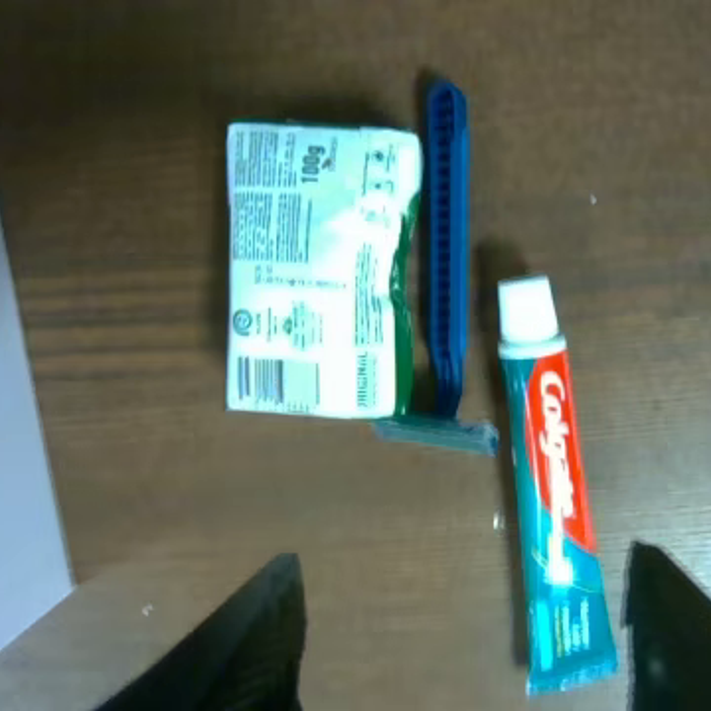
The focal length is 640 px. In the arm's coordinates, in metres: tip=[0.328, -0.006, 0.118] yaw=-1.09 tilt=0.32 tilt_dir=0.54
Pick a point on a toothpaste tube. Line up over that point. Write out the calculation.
Toothpaste tube: pixel (571, 632)
Going straight down, the gripper lands at: (448, 428)
Gap right in the picture ≈ 0.043 m
Gap up in the picture ≈ -0.072 m
Picture right, in the arm's axes = (cos(yaw), sin(yaw)) = (cos(-1.09), sin(-1.09)) = (0.462, -0.887)
Picture up, in the arm's axes = (-sin(yaw), cos(yaw)) = (0.887, 0.462)
Move = gap right × picture right + gap up × picture up = 0.043 × (0.462, -0.887) + (-0.072) × (0.887, 0.462) = (-0.044, -0.071) m
Goal = tip + move = (0.328, -0.006) + (-0.044, -0.071) = (0.284, -0.077) m
Distance to move = √((-0.044)² + (-0.071)²) = 0.084 m
Lined up before moving (within 0.02 m)? 0.084 ≥ 0.02, so no
